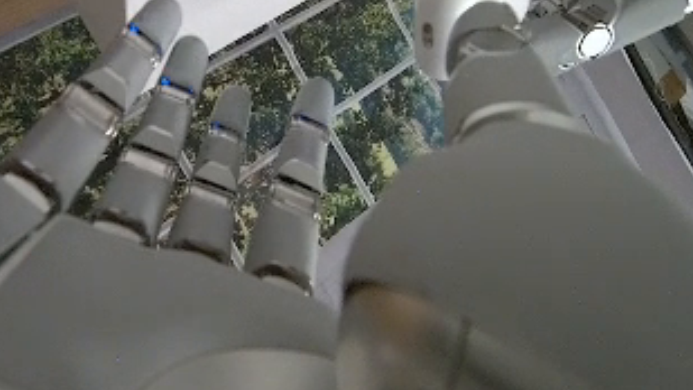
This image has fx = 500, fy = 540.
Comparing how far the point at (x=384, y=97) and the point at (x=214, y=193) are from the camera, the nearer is the point at (x=214, y=193).
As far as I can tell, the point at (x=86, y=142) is 102 mm from the camera.
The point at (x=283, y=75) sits 649 mm from the camera.
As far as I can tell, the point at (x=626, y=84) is 1003 mm from the camera.
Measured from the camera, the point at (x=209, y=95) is 593 mm away.
